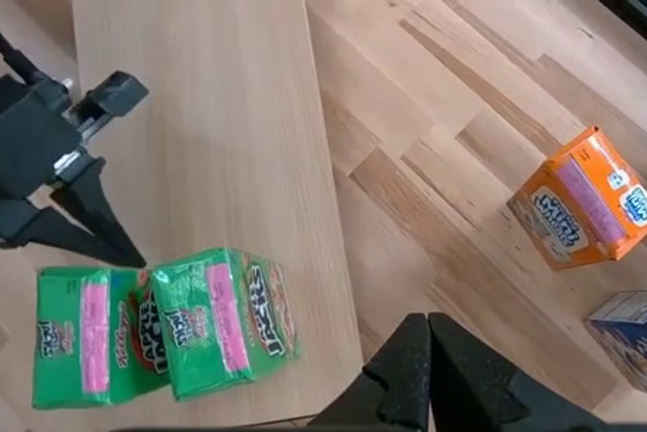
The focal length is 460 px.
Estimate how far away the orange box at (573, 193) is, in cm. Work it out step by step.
Real size ≈ 7.3 cm
Opposite edges: (547, 159), (621, 256)
Size in the image = √((621 − 547)² + (256 − 159)²) = 122 px
Depth = focal length × real size / size in the image = 460 × 7.3 / 122 = 27.5 cm
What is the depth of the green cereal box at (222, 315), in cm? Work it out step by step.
Real size ≈ 7.0 cm
Opposite edges: (207, 250), (239, 383)
Size in the image = √((239 − 207)² + (383 − 250)²) = 137 px
Depth = focal length × real size / size in the image = 460 × 7.0 / 137 = 23.5 cm
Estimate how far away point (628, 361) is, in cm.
34.4
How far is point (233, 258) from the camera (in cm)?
24.3
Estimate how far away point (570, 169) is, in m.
0.273
